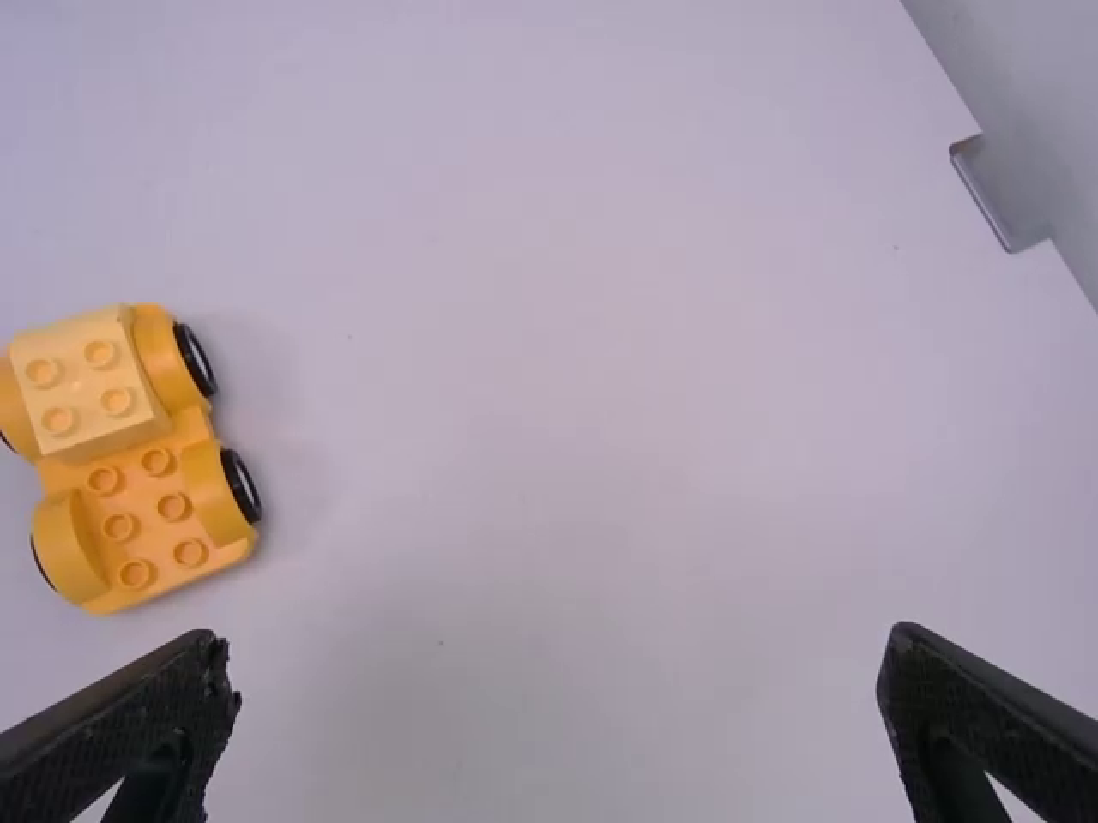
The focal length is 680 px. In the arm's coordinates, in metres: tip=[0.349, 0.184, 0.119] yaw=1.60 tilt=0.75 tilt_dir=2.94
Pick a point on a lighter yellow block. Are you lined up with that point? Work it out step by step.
Lighter yellow block: at (86, 383)
Where the gripper would land, going straight down: (467, 632)
Offset right in the image ~ -0.119 m
Offset up in the image ~ 0.074 m
Image right, in the arm's axes = (cos(yaw), sin(yaw)) = (cos(1.60), sin(1.60)) = (-0.029, 1.000)
Image up, in the arm's axes = (-sin(yaw), cos(yaw)) = (-1.000, -0.029)
Move = offset right * image right + offset up * image up = -0.119 * (-0.029, 1.000) + 0.074 * (-1.000, -0.029) = (-0.071, -0.121) m
New position = tip + move = (0.349, 0.184) + (-0.071, -0.121) = (0.278, 0.063) m
Length of the move = sqrt((-0.071)**2 + (-0.121)**2) = 0.140 m
Lined up (within 0.02 m)? 0.140 >= 0.02, so no
